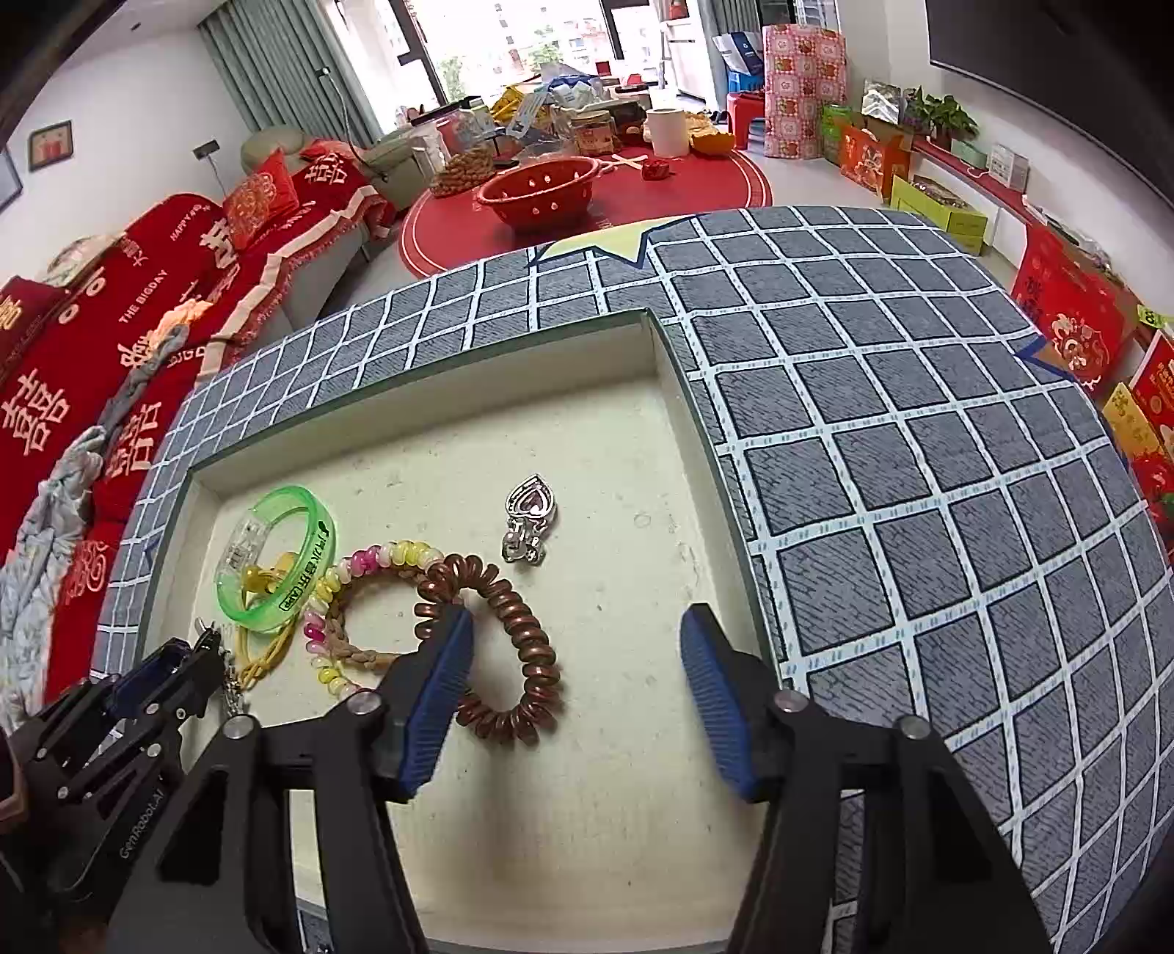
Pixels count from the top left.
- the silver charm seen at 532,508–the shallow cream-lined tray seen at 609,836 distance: 0.115 metres
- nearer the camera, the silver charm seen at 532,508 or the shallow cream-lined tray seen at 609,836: the shallow cream-lined tray
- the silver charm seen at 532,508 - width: 0.017 metres
